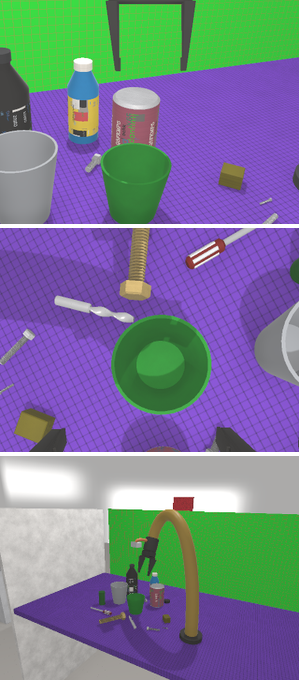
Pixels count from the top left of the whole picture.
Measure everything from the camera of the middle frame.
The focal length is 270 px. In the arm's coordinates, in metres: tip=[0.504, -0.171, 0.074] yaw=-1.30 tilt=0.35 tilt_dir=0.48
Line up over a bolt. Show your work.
Bolt: pixel (213, 451)
Where the gripper would land: (151, 397)
Offset right in the picture ≈ 0.069 m
Offset up in the picture ≈ -0.066 m
Picture right, in the arm's axes = (cos(yaw), sin(yaw)) = (cos(-1.30), sin(-1.30)) = (0.267, -0.964)
Picture up, in the arm's axes = (-sin(yaw), cos(yaw)) = (0.964, 0.267)
Move = offset right × picture right + offset up × picture up = 0.069 × (0.267, -0.964) + (-0.066) × (0.964, 0.267) = (-0.045, -0.084) m
New position = tip + move = (0.504, -0.171) + (-0.045, -0.084) = (0.459, -0.255) m
Distance to move = √((-0.045)² + (-0.084)²) = 0.095 m
Already lined up (within 0.02 m)? 0.095 ≥ 0.02, so no
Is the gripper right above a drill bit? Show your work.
Drill bit: pixel (90, 308)
Where the gripper would land: (151, 397)
Offset right in the picture ≈ -0.072 m
Offset up in the picture ≈ 0.102 m
Picture right, in the arm's axes = (cos(yaw), sin(yaw)) = (cos(-1.30), sin(-1.30)) = (0.267, -0.964)
Picture up, in the arm's axes = (-sin(yaw), cos(yaw)) = (0.964, 0.267)
Move = offset right × picture right + offset up × picture up = -0.072 × (0.267, -0.964) + 0.102 × (0.964, 0.267) = (0.079, 0.097) m
New position = tip + move = (0.504, -0.171) + (0.079, 0.097) = (0.583, -0.074) m
Distance to move = √(0.079² + 0.097²) = 0.125 m
Lined up (within 0.02 m)? 0.125 ≥ 0.02, so no
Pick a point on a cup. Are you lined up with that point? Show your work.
Cup: pixel (161, 364)
Where the gripper would land: (151, 397)
Offset right in the picture ≈ 0.011 m
Offset up in the picture ≈ 0.034 m
Picture right, in the arm's axes = (cos(yaw), sin(yaw)) = (cos(-1.30), sin(-1.30)) = (0.267, -0.964)
Picture up, in the arm's axes = (-sin(yaw), cos(yaw)) = (0.964, 0.267)
Move = offset right × picture right + offset up × picture up = 0.011 × (0.267, -0.964) + 0.034 × (0.964, 0.267) = (0.036, -0.002) m
New position = tip + move = (0.504, -0.171) + (0.036, -0.002) = (0.540, -0.173) m
Distance to move = √(0.036² + (-0.002)²) = 0.036 m
Lined up (within 0.02 m)? 0.036 ≥ 0.02, so no
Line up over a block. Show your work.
Block: pixel (34, 424)
Where the gripper would land: (151, 397)
Offset right in the picture ≈ -0.137 m
Offset up in the picture ≈ -0.034 m
Picture right, in the arm's axes = (cos(yaw), sin(yaw)) = (cos(-1.30), sin(-1.30)) = (0.267, -0.964)
Picture up, in the arm's axes = (-sin(yaw), cos(yaw)) = (0.964, 0.267)
Move = offset right × picture right + offset up × picture up = -0.137 × (0.267, -0.964) + (-0.034) × (0.964, 0.267) = (-0.069, 0.123) m
New position = tip + move = (0.504, -0.171) + (-0.069, 0.123) = (0.435, -0.048) m
Distance to move = √((-0.069)² + 0.123²) = 0.141 m
Already lined up (within 0.02 m)? 0.141 ≥ 0.02, so no
